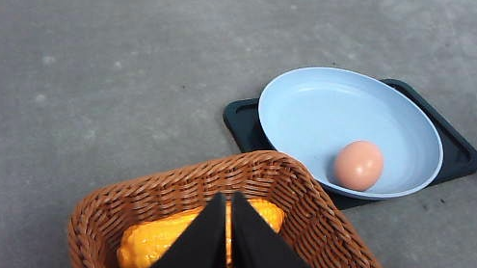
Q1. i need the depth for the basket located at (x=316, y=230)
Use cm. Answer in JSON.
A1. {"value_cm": 35.4}

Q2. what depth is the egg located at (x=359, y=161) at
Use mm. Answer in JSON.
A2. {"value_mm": 439}

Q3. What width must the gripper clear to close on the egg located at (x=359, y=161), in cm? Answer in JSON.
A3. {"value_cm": 4.7}

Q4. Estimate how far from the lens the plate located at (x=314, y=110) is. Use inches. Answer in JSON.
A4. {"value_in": 21.2}

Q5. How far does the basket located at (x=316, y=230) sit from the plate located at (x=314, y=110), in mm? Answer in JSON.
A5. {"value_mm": 210}

